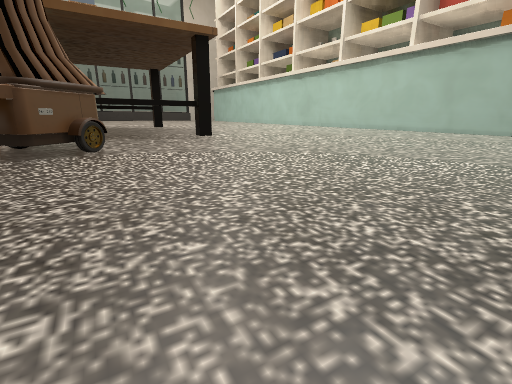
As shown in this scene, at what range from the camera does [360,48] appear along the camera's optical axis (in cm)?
402.3

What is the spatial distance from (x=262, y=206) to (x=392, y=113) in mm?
3383

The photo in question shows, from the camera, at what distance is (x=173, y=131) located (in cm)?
267.7

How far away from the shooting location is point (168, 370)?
17.2 centimetres

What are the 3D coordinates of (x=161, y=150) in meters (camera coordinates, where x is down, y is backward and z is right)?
(-0.189, -1.237, -0.429)

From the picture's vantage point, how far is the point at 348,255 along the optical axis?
12.47 inches

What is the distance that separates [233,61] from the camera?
25.183 feet

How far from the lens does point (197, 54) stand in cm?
197.0

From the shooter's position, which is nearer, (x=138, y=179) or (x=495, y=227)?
(x=495, y=227)

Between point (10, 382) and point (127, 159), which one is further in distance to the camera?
point (127, 159)

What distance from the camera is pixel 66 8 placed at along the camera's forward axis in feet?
4.976

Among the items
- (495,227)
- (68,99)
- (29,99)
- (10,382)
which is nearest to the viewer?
(10,382)

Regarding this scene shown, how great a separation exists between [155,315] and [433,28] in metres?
4.107

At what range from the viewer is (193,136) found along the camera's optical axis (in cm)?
207.0

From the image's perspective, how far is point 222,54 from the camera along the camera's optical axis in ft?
24.523

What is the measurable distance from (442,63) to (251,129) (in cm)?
207.2

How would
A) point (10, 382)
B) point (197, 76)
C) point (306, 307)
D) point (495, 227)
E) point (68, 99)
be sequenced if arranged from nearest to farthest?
point (10, 382) → point (306, 307) → point (495, 227) → point (68, 99) → point (197, 76)

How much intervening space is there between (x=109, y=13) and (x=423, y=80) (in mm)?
2985

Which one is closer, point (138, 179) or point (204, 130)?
point (138, 179)

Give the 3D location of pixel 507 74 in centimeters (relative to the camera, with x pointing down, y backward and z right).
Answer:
(-101.2, -234.7, 216.7)

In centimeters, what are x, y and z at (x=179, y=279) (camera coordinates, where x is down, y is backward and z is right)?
(8.6, -26.7, -7.5)

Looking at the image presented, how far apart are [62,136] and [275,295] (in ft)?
3.804

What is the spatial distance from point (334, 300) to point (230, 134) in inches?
86.07
